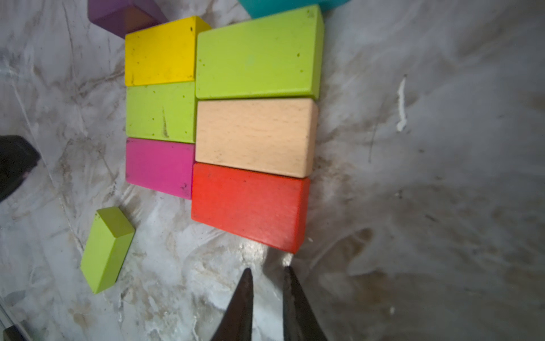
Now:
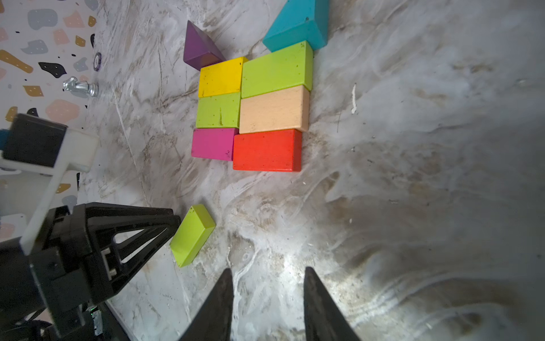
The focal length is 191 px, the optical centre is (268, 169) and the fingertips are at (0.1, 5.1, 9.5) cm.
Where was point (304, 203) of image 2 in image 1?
[310, 271]
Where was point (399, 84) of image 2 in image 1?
[496, 83]
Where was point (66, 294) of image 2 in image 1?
out of view
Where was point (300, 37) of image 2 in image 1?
out of view
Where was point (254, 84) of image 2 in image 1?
[219, 78]
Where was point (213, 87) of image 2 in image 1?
[147, 71]
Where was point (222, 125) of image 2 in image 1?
[168, 137]
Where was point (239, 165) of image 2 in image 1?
[202, 218]
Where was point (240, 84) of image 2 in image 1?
[194, 70]
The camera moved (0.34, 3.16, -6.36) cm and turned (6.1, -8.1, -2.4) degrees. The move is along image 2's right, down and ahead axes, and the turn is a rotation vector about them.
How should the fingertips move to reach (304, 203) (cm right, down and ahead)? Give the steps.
Same point in image 1: (310, 271)
Lens distortion: small
Without the rotation = (310, 271) rotated by (-6.1, 8.1, 2.4) degrees = (338, 307)
Shift in y = 307 - 203 = 104 px
Pixels from centre = 307 - 169 = 138 px
Depth = (focal length × move down - pixels from centre × move ahead) / shift = (191 × 3.16 - 138 × (-6.36)) / 104 = (603.56 - (-877.68)) / 104 = 1481.24 / 104 = 14.2 cm
Right of the camera = (x - centre x) × depth / focal length = (304 - 268) × 14.2 / 191 = 2.7 cm
Down from the camera = (y - centre y) × depth / focal length = (203 - 169) × 14.2 / 191 = 2.5 cm
Offset = (right, down, depth) - fingertips = (2.7, 2.5, 14.2) - (0.1, 5.1, 9.5) = (2.6, -2.6, 4.7) cm
Between the fingers? no
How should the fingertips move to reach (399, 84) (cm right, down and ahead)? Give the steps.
Same point in image 1: (496, 83)
Lens distortion: small
Without the rotation = (496, 83) rotated by (-6.1, 8.1, 2.4) degrees = (566, 103)
Shift in x = 566 - 399 = 167 px
Pixels from centre = 566 - 268 = 298 px
Depth = (focal length × move right - pixels from centre × move ahead) / shift = (191 × 0.34 - 298 × (-6.36)) / 167 = (64.94 - (-1895.28)) / 167 = 1960.22 / 167 = 11.7 cm
Right of the camera ≈ 8.0 cm
Down from the camera ≈ -4.8 cm
Offset = (right, down, depth) - fingertips = (8.0, -4.8, 11.7) - (0.1, 5.1, 9.5) = (7.9, -9.9, 2.2) cm
Between the fingers? no
